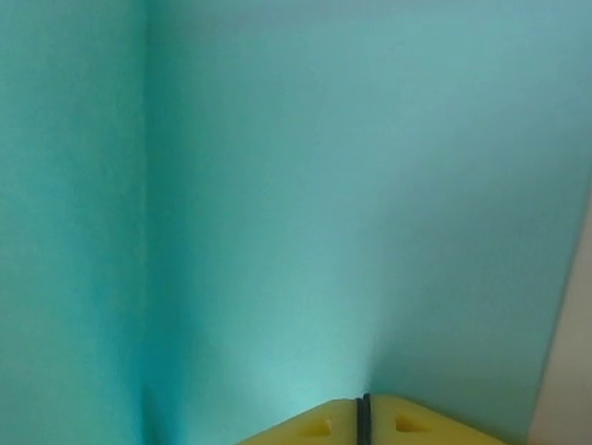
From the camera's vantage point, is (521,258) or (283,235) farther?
(283,235)

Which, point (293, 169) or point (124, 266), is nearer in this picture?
point (293, 169)

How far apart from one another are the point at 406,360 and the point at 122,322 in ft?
0.232

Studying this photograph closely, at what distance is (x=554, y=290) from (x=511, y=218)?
0.010m

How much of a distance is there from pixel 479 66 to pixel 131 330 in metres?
0.098

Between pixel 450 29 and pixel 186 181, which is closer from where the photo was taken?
pixel 450 29

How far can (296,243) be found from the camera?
10.0 cm

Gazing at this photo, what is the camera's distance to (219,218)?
0.114 meters

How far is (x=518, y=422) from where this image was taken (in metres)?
0.074

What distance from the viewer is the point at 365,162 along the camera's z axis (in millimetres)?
85

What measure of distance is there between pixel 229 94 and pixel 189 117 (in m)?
0.013

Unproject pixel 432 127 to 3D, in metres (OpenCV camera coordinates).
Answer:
(0.019, -0.013, 0.075)

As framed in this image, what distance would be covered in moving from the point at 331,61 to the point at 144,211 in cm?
6.2

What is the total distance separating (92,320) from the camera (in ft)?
0.405

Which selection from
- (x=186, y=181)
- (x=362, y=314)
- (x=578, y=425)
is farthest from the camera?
(x=186, y=181)

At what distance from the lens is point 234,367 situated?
120mm

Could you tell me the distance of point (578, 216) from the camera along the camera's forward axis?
0.063 meters

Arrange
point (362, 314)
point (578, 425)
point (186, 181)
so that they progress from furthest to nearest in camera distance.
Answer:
1. point (186, 181)
2. point (362, 314)
3. point (578, 425)

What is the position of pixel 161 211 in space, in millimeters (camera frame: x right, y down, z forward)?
(-30, -3, 128)

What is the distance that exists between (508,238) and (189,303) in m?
0.078

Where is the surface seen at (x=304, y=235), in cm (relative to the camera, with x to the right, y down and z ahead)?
(0.2, 0.2, 9.8)

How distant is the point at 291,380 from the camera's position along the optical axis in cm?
10.8

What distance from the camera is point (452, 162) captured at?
74 millimetres
